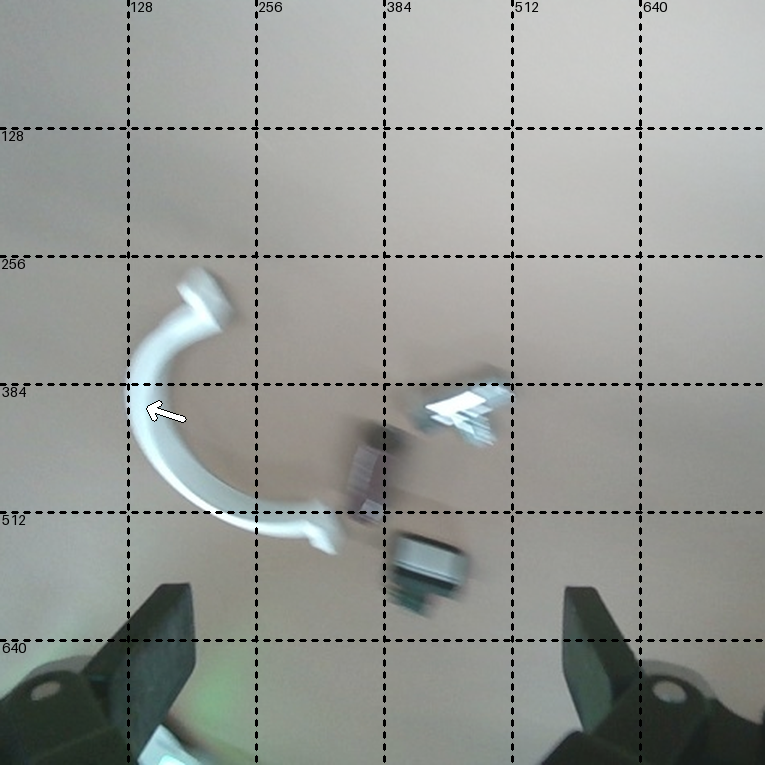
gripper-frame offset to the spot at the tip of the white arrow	Left: 161 mm / up: 26 mm / forward: 237 mm.
